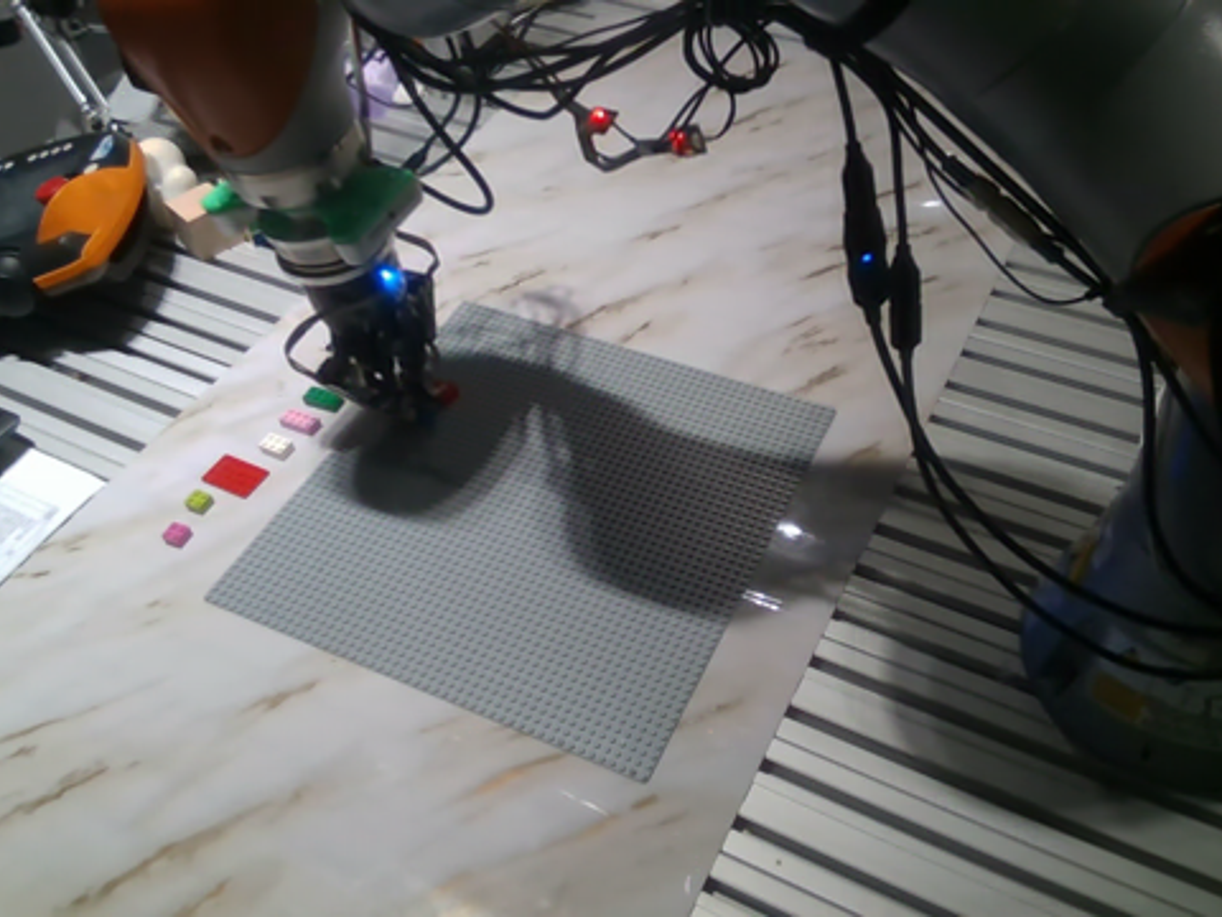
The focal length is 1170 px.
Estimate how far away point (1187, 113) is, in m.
0.471
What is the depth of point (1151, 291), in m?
0.509
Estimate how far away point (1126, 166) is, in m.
0.490
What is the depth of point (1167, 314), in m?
0.508
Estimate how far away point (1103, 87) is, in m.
0.478
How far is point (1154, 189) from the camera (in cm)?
48.7
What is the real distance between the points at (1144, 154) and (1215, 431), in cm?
13.0
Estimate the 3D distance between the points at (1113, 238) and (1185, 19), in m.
0.092
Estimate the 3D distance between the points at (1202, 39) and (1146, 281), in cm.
10.0
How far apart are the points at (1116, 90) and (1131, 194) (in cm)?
4.4
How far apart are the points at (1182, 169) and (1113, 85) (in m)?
0.044
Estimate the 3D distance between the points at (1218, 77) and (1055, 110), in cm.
6.2
